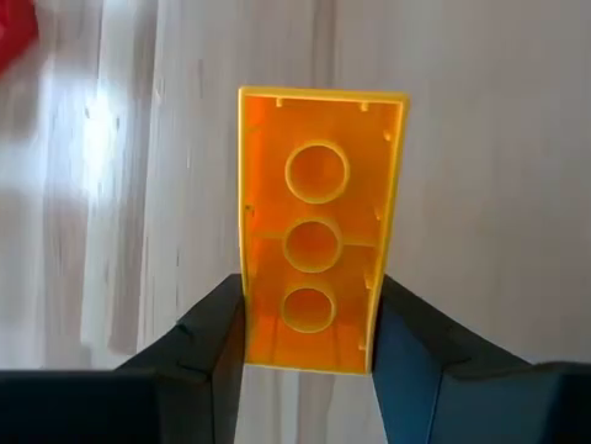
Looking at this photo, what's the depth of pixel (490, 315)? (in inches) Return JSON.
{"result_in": 4.9}
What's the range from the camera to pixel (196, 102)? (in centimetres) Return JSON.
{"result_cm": 18.2}
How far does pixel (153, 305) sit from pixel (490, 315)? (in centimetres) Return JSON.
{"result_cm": 14.2}
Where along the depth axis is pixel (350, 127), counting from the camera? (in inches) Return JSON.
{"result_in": 3.0}
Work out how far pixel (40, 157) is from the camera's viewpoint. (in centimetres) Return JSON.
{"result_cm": 23.6}
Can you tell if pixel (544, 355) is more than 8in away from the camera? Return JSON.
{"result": false}
